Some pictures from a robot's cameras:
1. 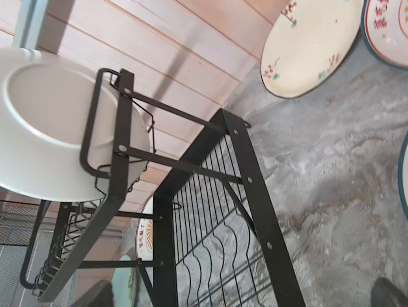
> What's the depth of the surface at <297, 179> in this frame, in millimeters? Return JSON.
{"value_mm": 380}
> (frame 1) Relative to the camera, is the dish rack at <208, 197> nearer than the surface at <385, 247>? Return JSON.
{"value": false}
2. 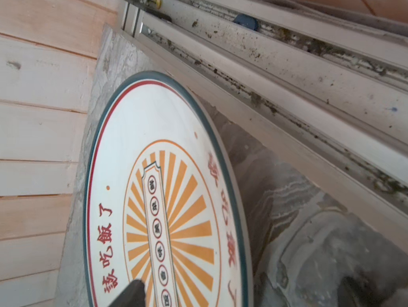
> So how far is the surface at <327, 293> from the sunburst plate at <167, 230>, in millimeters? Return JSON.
{"value_mm": 108}
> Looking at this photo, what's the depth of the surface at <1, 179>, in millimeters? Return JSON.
{"value_mm": 361}
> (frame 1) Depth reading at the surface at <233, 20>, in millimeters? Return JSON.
{"value_mm": 509}
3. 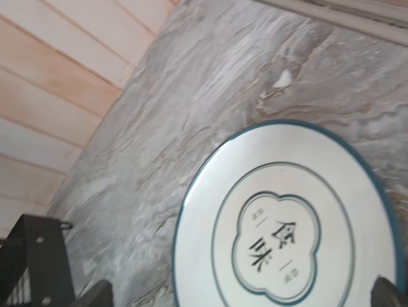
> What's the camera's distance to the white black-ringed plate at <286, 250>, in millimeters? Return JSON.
{"value_mm": 215}
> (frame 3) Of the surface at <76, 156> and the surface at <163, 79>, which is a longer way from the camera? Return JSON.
{"value": "surface at <76, 156>"}
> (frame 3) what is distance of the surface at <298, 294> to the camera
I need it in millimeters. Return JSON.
{"value_mm": 199}
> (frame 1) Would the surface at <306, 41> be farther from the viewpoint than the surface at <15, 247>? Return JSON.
{"value": false}
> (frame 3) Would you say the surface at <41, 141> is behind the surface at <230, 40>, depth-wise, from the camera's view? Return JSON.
{"value": true}
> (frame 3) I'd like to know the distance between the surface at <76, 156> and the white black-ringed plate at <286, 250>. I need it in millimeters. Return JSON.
{"value_mm": 495}
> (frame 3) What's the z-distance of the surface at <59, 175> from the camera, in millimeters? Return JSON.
{"value_mm": 588}
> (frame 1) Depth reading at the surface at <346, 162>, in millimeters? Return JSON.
{"value_mm": 318}
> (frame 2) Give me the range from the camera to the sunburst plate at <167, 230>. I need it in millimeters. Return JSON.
{"value_mm": 180}
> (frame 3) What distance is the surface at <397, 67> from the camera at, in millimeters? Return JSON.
{"value_mm": 195}
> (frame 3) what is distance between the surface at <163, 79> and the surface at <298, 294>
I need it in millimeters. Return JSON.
{"value_mm": 348}
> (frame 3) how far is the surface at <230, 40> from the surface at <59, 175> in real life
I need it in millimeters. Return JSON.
{"value_mm": 440}
